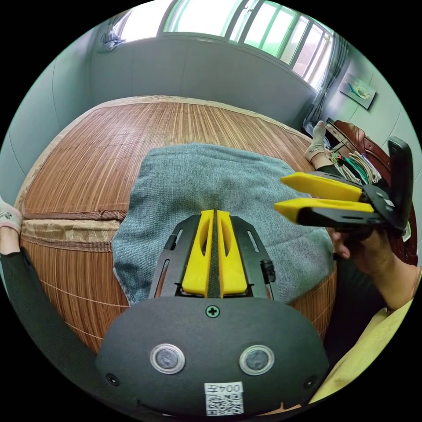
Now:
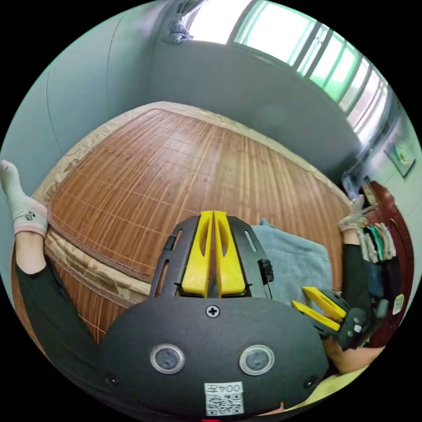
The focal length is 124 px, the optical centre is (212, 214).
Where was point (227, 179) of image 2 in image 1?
[158, 131]
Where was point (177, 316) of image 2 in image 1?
on the gripper
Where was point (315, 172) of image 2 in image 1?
[265, 119]
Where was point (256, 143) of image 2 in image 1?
[192, 105]
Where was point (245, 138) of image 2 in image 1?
[181, 104]
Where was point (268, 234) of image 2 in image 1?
[191, 147]
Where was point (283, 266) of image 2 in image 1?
[218, 170]
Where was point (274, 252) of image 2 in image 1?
[201, 157]
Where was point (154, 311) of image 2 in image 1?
on the gripper
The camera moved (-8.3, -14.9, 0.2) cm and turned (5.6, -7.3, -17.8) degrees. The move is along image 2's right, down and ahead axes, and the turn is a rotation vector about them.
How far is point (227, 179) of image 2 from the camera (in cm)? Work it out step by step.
In image 1: (158, 131)
Lens distortion: too large to triangulate
Estimated depth ≈ 33.2 cm
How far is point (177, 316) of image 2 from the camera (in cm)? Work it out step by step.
In image 1: it moves with the camera, so can't triangulate
Estimated depth ≈ 4.2 cm
